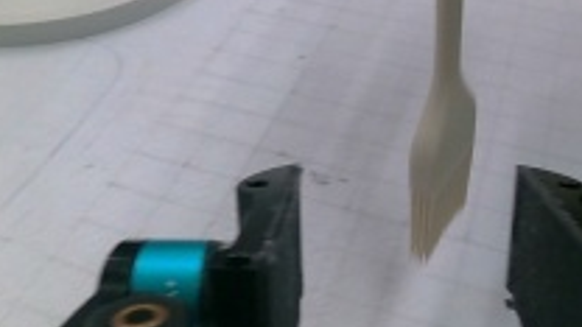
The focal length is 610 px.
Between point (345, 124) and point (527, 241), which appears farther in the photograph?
point (345, 124)

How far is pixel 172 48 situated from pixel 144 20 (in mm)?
31

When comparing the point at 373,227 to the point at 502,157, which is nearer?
the point at 373,227

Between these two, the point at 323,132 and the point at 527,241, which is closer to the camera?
the point at 527,241

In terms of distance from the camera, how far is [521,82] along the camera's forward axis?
29.1 centimetres

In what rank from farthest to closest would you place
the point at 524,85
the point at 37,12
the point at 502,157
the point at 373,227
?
the point at 37,12 > the point at 524,85 > the point at 502,157 > the point at 373,227

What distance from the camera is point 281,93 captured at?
290 mm

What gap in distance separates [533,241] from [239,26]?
253mm

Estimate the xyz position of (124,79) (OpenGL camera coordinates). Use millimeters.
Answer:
(-78, 40, -301)

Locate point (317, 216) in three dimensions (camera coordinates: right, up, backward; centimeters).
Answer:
(1.1, -2.1, -23.7)

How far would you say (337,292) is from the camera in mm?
213

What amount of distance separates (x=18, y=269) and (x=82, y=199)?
0.118ft

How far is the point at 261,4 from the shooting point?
34.5 centimetres

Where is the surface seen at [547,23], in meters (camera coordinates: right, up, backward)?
(0.142, 0.078, -0.327)

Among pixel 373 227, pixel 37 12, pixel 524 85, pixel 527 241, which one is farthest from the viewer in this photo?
pixel 37 12

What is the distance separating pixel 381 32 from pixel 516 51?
0.07 metres

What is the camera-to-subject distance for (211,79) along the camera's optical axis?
0.982ft

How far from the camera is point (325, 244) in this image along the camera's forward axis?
22.7cm

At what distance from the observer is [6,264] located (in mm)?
228

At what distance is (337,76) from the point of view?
0.30 meters

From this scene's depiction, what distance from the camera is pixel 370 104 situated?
0.28 m

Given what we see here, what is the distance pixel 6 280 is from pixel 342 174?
0.428 ft

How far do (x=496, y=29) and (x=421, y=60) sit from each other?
5.3cm
